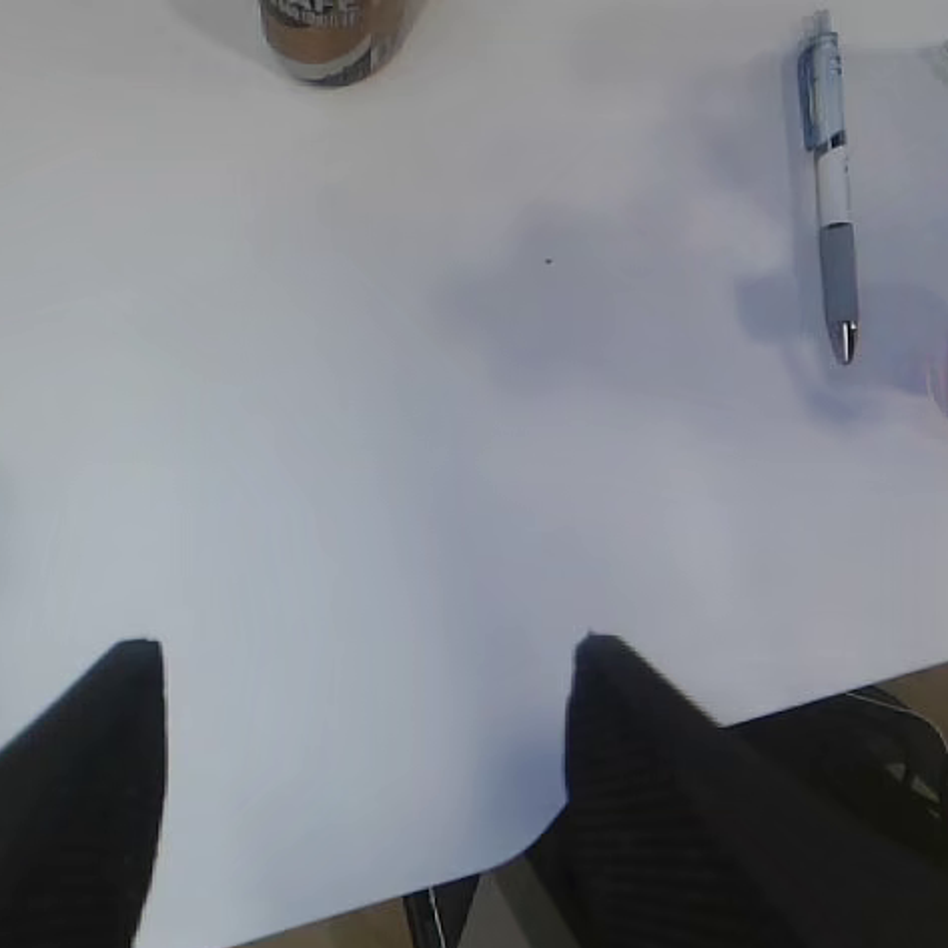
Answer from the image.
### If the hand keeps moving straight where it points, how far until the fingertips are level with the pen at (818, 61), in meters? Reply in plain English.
The approach-axis offset between the TCP and the pen at (818, 61) is 0.336 m.

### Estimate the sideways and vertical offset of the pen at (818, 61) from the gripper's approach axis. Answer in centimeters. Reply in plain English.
To line the gripper up with the pen at (818, 61) in its own frame, it should move 18.6 cm to the right and 7.5 cm up.

